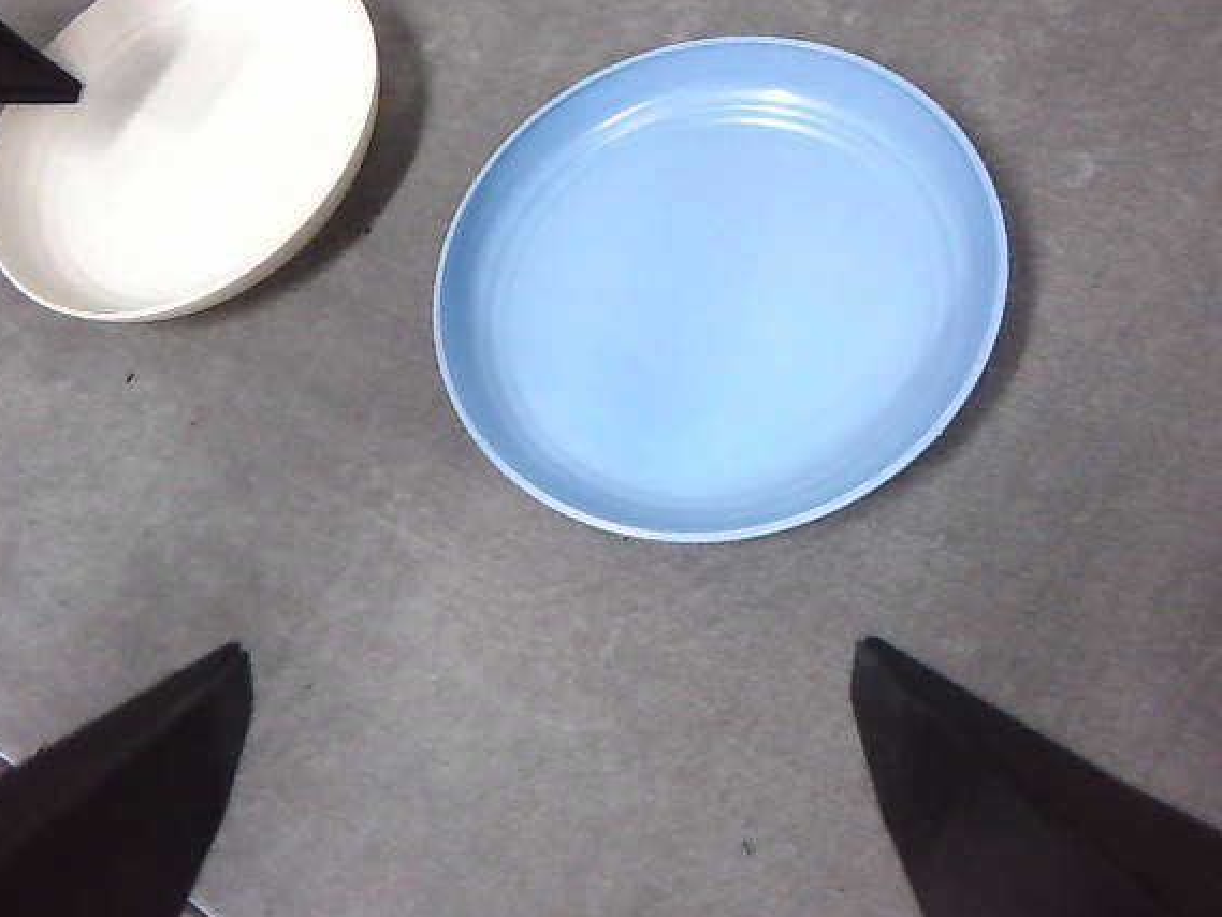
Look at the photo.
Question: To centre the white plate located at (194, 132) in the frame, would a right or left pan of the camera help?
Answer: left

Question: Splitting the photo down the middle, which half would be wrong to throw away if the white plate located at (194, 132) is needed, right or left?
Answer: left

